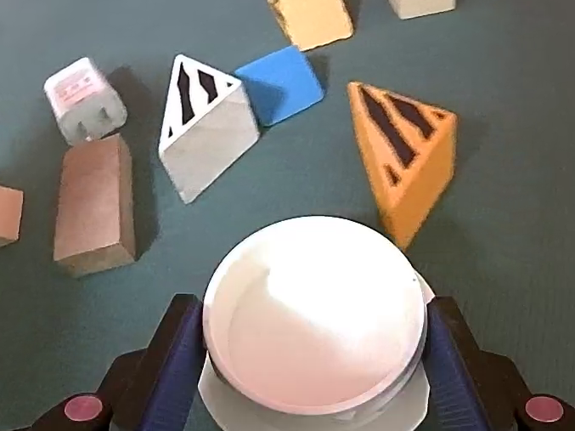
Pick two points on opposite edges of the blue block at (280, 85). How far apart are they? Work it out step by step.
Actual size ≈ 2.7 cm
Endpoints: (265, 55), (295, 114)
Apparent size = √((295 - 265)² + (114 - 55)²) = 66 px
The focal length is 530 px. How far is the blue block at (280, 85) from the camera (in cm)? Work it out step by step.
Distance = focal length × actual size / apparent size = 530 × 2.7 / 66 = 21.7 cm
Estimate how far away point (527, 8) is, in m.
0.247
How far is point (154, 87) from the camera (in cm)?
25.1
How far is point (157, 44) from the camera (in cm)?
27.9
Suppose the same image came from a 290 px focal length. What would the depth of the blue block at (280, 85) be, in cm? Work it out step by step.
Distance = focal length × actual size / apparent size = 290 × 2.7 / 66 = 11.9 cm
